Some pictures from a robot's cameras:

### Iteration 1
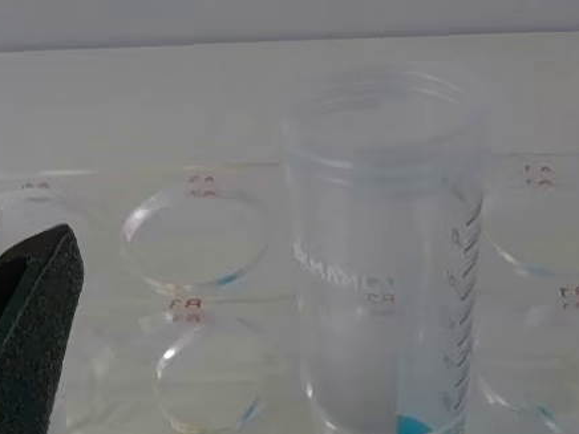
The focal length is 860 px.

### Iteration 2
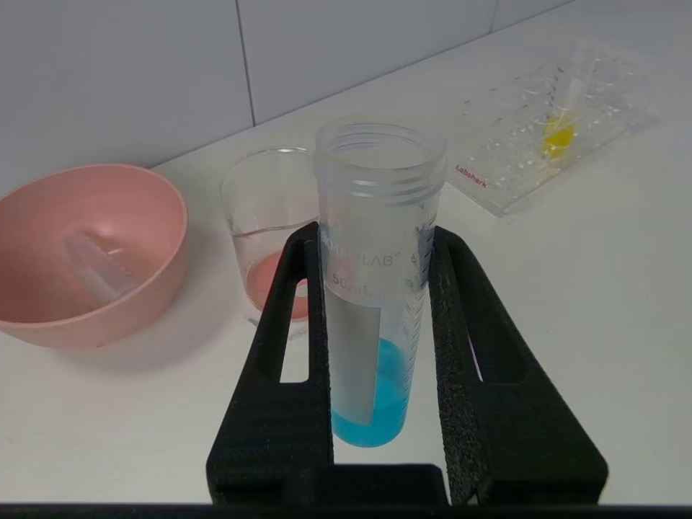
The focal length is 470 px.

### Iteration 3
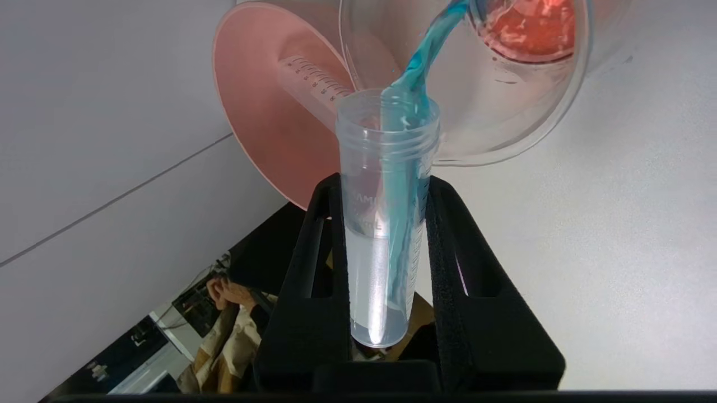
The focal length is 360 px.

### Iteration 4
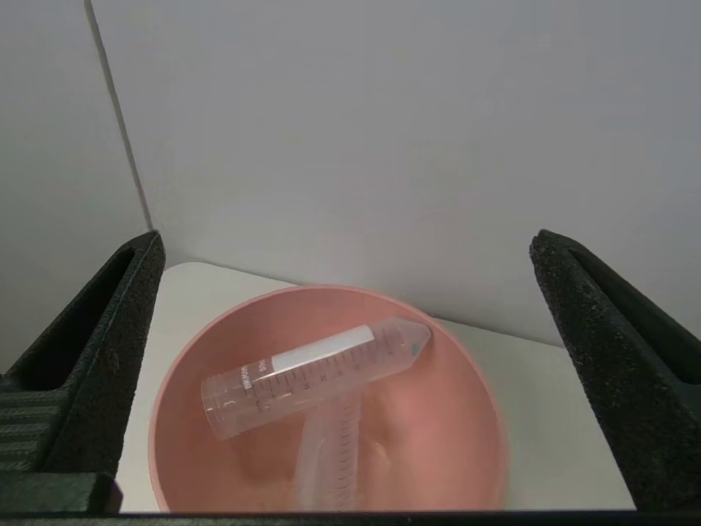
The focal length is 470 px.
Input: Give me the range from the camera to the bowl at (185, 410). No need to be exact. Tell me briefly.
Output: The distance from the camera to the bowl at (185, 410) is 22 cm.
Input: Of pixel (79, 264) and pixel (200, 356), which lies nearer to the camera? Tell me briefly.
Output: Checking pixel (79, 264) against pixel (200, 356), the one with less depth is pixel (200, 356).
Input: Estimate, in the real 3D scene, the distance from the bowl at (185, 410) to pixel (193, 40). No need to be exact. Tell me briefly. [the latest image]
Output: Pixel (193, 40) lies at a distance from the bowl at (185, 410) of about 20 cm.
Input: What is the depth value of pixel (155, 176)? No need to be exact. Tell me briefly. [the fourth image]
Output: Relative to the camera, pixel (155, 176) sits at a depth of 33 cm.
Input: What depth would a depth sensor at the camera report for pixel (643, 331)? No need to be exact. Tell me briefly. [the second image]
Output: Measured from the camera, pixel (643, 331) is 36 cm away.
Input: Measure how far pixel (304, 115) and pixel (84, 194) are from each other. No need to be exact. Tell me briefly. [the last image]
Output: A straight line from pixel (304, 115) to pixel (84, 194) would be 21 cm long.
